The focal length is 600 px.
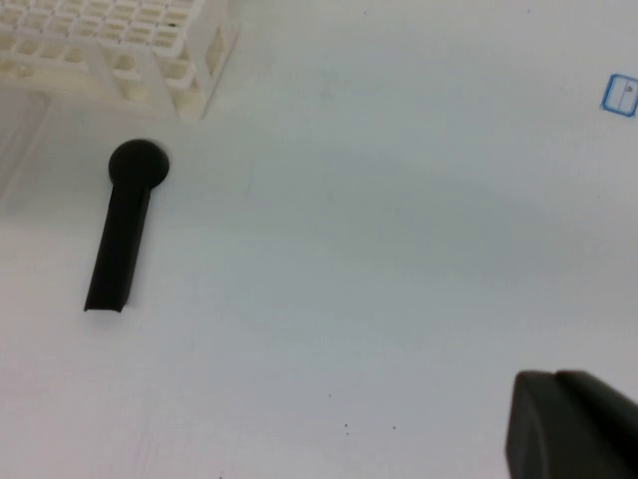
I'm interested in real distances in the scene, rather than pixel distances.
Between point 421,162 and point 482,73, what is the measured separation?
0.331 feet

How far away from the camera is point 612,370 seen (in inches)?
15.19

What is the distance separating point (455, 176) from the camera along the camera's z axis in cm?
45.1

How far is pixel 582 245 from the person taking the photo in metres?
0.423

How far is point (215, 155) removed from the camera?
0.466 metres

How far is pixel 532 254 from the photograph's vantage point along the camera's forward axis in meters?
0.421

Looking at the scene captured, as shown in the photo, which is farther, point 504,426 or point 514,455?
point 504,426

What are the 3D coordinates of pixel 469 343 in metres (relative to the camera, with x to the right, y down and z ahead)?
(0.103, 0.064, 0.395)

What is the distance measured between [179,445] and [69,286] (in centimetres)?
13.7

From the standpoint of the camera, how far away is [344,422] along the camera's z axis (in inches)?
14.74

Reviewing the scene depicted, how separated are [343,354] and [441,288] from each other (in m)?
0.082

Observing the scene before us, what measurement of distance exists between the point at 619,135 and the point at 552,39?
10.3cm

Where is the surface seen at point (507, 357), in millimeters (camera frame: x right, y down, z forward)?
(127, 72, 390)

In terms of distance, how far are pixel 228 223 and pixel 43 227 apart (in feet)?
0.441

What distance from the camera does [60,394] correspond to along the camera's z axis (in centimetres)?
38.9

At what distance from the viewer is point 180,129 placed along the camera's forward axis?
478 mm

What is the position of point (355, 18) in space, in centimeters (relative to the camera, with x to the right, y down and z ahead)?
(3.8, -19.7, 52.3)

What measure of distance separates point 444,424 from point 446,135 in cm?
21.8

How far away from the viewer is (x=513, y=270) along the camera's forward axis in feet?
1.365
